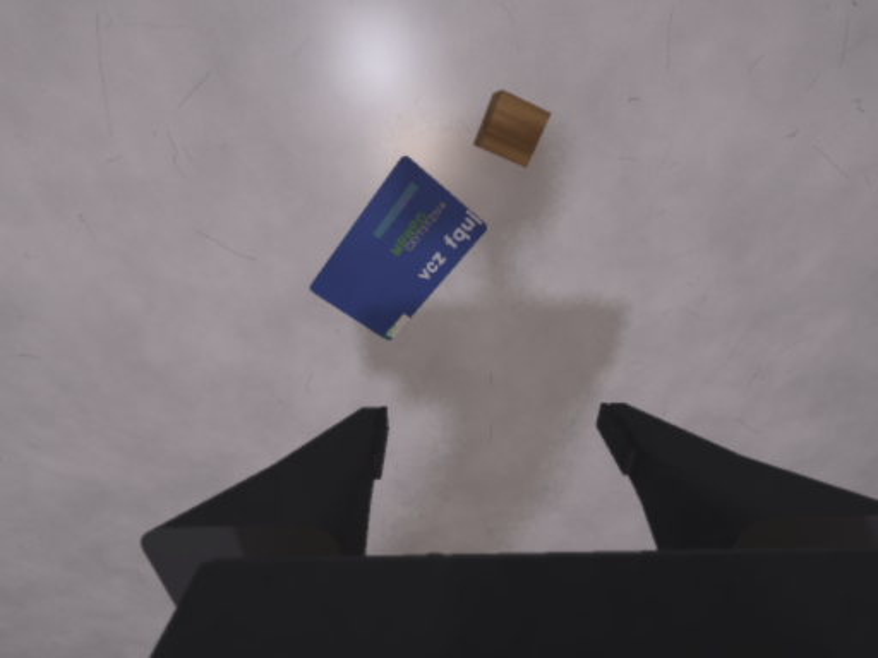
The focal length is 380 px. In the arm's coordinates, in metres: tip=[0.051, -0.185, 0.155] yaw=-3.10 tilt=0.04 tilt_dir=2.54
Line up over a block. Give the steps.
Block: at (511, 127)
Spot straight below the gripper: (458, 279)
Offset right in the image ≈ 0.018 m
Offset up in the image ≈ 0.073 m
Image right, in the arm's axes = (cos(yaw), sin(yaw)) = (cos(-3.10), sin(-3.10)) = (-0.999, -0.042)
Image up, in the arm's axes = (-sin(yaw), cos(yaw)) = (0.042, -0.999)
Move = offset right × image right + offset up × image up = 0.018 × (-0.999, -0.042) + 0.073 × (0.042, -0.999) = (-0.015, -0.074) m
Target = tip + move = (0.051, -0.185) + (-0.015, -0.074) = (0.036, -0.259) m
Distance to move = √((-0.015)² + (-0.074)²) = 0.076 m
Lined up to begin with (within 0.02 m)? 0.076 ≥ 0.02, so no
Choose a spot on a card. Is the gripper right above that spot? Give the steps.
Card: at (398, 251)
Spot straight below the gripper: (458, 279)
Offset right in the image ≈ -0.031 m
Offset up in the image ≈ 0.017 m
Image right, in the arm's axes = (cos(yaw), sin(yaw)) = (cos(-3.10), sin(-3.10)) = (-0.999, -0.042)
Image up, in the arm's axes = (-sin(yaw), cos(yaw)) = (0.042, -0.999)
Move = offset right × image right + offset up × image up = -0.031 × (-0.999, -0.042) + 0.017 × (0.042, -0.999) = (0.032, -0.016) m
Target = tip + move = (0.051, -0.185) + (0.032, -0.016) = (0.083, -0.201) m
Distance to move = √(0.032² + (-0.016)²) = 0.036 m
Lined up (within 0.02 m)? 0.036 ≥ 0.02, so no
